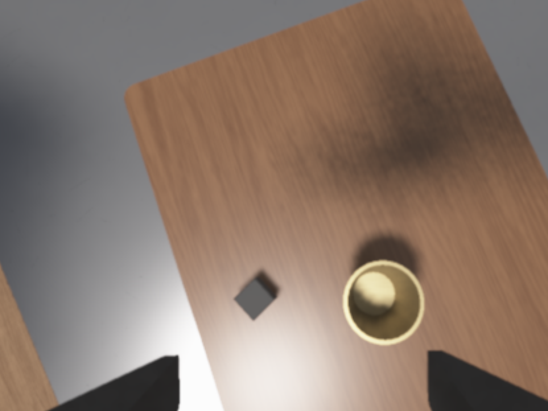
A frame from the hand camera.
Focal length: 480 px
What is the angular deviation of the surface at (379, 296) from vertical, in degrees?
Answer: 90°
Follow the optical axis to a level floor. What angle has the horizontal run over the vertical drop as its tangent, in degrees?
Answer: 8°
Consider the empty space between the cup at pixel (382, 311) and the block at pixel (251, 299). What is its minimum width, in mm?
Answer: 72 millimetres
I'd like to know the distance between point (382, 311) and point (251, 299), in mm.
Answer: 136 millimetres
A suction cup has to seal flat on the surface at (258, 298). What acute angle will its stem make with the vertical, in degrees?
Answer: 0°
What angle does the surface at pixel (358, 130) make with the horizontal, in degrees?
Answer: 0°
